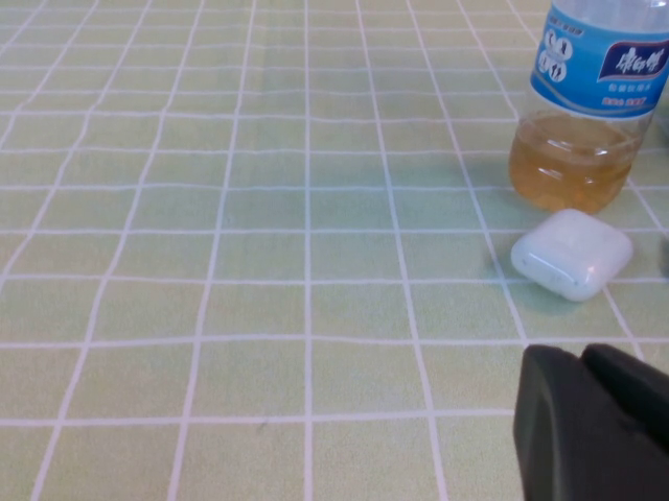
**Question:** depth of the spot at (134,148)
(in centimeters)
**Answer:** 45.2 cm.

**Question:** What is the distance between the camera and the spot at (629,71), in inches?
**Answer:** 13.2 in.

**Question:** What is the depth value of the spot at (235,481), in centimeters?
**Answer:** 26.0 cm.

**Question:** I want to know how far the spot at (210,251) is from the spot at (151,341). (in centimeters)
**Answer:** 7.3 cm.

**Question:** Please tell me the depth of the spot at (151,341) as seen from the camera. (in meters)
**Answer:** 0.316 m.

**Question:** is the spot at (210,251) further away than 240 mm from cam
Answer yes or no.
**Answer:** Yes.

